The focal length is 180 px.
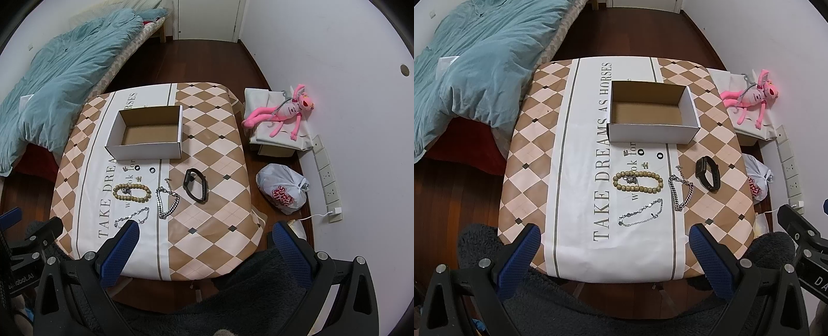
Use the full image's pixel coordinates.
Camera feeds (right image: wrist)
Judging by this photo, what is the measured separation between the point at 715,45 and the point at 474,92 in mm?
1681

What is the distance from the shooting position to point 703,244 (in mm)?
90

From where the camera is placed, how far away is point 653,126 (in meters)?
0.327

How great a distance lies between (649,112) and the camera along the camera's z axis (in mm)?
416

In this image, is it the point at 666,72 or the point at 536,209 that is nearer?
the point at 536,209

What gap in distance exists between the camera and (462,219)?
68.1cm

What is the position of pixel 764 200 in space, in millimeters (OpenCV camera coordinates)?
(796, 173, 752)

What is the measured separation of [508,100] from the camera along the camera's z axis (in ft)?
1.165

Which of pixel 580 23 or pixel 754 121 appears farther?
pixel 580 23

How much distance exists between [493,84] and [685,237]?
1.783 feet

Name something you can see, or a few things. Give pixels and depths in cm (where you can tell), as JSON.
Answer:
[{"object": "checked tablecloth", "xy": [541, 137], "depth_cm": 38.5}, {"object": "thick silver chain", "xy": [681, 191]}, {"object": "black smart band", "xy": [708, 173]}, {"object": "empty white cardboard box", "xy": [652, 126], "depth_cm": 32.7}, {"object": "wooden bead bracelet", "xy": [638, 182]}, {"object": "thin silver chain", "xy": [640, 215]}]

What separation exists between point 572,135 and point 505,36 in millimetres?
397

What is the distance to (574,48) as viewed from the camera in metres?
1.199

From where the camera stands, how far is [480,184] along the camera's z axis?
0.763 metres

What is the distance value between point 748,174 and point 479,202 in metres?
1.347

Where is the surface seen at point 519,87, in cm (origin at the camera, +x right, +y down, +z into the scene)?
(-26.3, -21.4, 38.6)

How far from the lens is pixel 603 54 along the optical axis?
1167mm

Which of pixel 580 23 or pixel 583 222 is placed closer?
pixel 583 222
